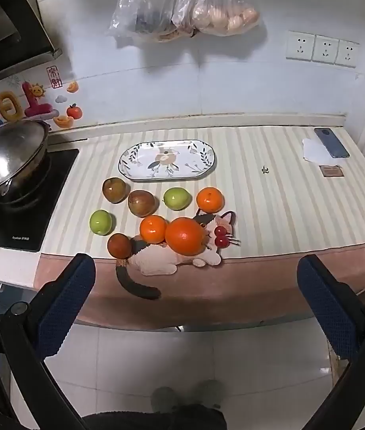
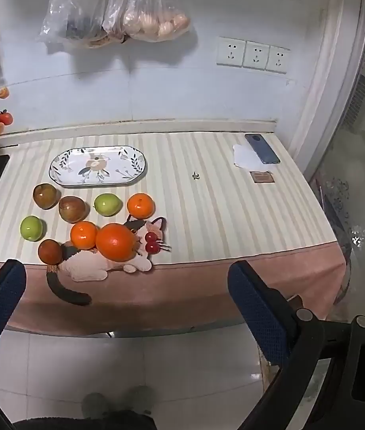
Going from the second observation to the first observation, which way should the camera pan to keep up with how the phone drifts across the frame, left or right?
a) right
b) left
a
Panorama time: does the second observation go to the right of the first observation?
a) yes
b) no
a
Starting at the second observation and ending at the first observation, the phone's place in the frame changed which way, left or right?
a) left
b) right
b
